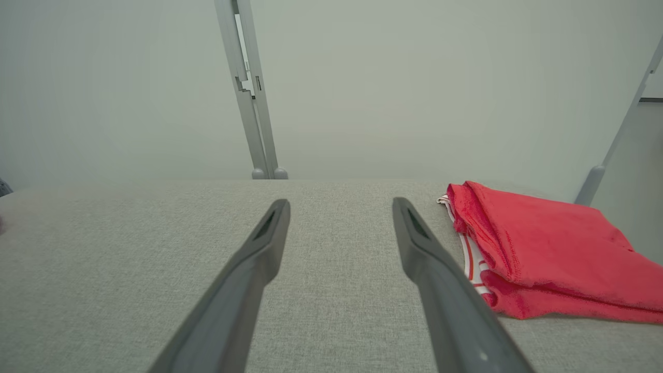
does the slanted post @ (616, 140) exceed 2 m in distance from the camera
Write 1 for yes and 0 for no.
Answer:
0
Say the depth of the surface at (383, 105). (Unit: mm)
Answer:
662
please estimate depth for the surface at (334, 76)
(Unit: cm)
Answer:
63.5
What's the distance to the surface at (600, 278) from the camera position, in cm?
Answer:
21.6
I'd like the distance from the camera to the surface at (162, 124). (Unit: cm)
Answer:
73.2
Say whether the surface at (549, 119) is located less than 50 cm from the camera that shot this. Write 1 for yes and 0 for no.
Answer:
0
